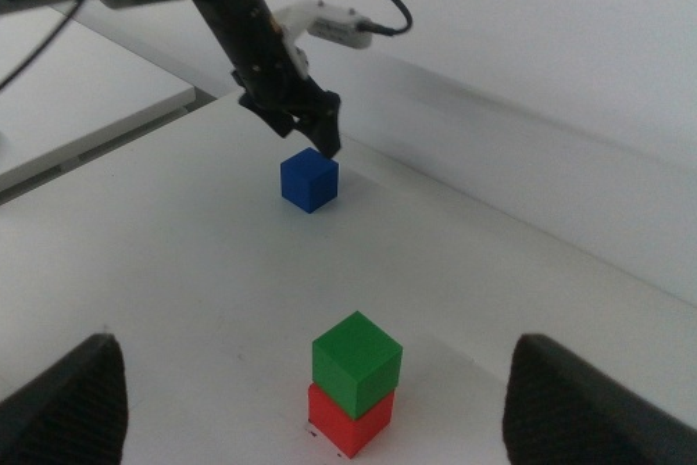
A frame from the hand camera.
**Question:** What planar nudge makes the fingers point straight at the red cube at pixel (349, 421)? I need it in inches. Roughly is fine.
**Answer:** right 2 / down 10

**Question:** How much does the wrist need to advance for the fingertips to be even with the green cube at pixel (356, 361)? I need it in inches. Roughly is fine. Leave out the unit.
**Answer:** 12

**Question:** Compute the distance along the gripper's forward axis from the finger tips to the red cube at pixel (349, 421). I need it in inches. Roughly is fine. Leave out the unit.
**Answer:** 12

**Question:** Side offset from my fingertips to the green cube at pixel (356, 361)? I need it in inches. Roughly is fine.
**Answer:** right 2

